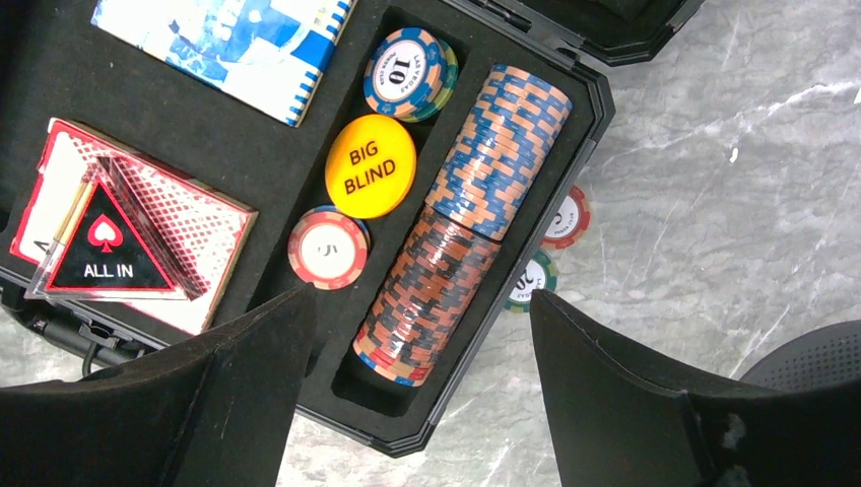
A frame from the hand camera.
<question>Need depth of the yellow disc at (372, 154) from the camera.
(A) 202 millimetres
(B) 94 millimetres
(C) 942 millimetres
(D) 436 millimetres</question>
<answer>(A)</answer>
<question>Where does the yellow disc at (372, 154) sit laterally compared with the fingertips?
(A) 25 millimetres left
(B) 25 millimetres right</question>
<answer>(A)</answer>
